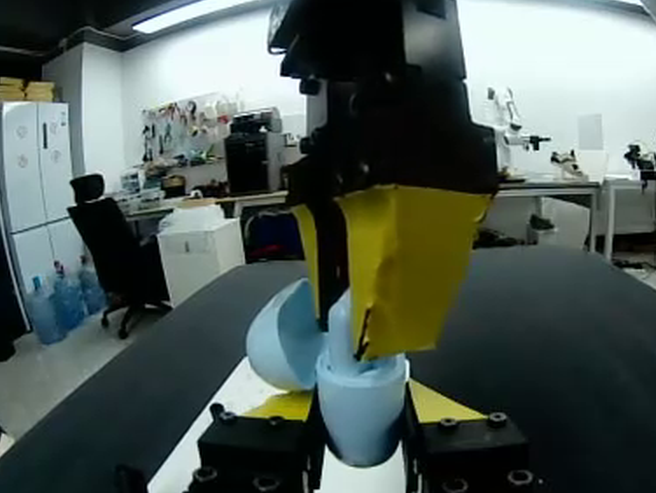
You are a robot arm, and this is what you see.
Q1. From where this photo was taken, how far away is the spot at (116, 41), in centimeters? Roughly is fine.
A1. Roughly 311 cm from the viewpoint.

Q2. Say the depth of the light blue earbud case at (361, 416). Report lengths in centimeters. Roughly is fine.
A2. Looks like 9 cm.

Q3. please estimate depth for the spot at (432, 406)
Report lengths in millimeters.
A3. Maybe 93 mm.

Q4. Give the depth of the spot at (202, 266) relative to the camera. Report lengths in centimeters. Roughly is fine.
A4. 222 cm or so.

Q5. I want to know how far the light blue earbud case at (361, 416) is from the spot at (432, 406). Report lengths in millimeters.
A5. 21 mm or so.

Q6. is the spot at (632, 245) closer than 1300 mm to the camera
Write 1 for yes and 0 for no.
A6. 0

